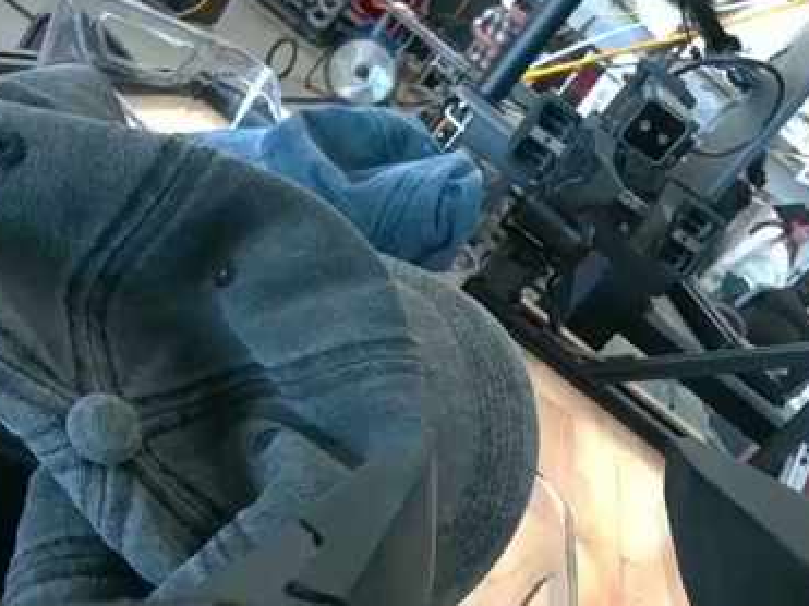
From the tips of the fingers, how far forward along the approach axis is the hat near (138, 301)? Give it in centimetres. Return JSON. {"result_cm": 8.5}
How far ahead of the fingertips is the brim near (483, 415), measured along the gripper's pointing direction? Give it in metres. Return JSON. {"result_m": 0.129}
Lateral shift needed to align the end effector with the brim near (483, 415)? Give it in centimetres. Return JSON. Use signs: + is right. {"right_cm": -1.5}
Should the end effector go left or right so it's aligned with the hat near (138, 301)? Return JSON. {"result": "left"}
